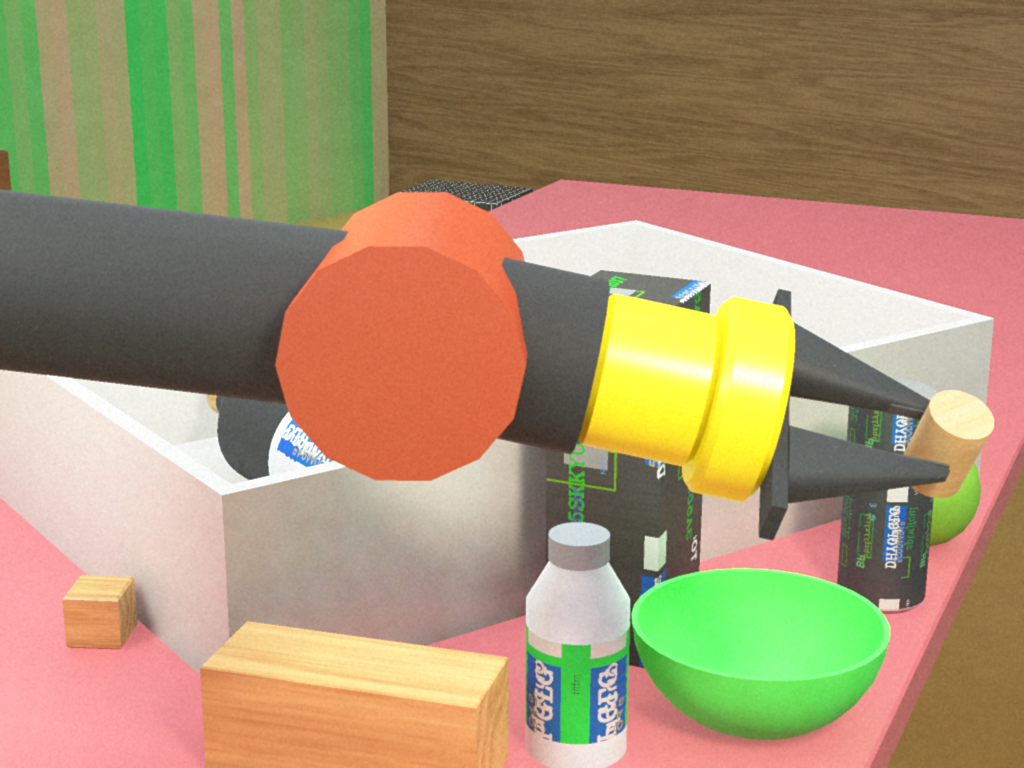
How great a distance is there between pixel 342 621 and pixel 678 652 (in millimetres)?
185

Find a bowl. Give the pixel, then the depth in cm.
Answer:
(759, 644), 93.1 cm

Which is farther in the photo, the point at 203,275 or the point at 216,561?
the point at 216,561

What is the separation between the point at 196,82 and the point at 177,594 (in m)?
4.003

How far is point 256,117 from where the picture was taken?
494.4cm

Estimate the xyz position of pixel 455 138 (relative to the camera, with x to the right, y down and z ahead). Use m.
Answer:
(-0.174, -0.756, 5.171)

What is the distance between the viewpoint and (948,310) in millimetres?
1211

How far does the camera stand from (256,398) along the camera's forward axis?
0.647 m

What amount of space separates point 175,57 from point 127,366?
422.6 cm

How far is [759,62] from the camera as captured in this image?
14.390 feet

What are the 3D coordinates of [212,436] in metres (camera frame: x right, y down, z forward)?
(-0.231, 0.040, 1.295)

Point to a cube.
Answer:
(100, 612)

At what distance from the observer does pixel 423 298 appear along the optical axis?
1.954 feet

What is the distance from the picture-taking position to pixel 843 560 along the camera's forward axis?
1.012 metres

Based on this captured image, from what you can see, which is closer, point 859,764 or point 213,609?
point 859,764

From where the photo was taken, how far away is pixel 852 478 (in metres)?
0.627

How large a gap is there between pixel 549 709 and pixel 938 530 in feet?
1.175

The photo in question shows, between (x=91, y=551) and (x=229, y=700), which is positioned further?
(x=91, y=551)

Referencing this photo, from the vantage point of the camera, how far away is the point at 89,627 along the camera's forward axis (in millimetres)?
954
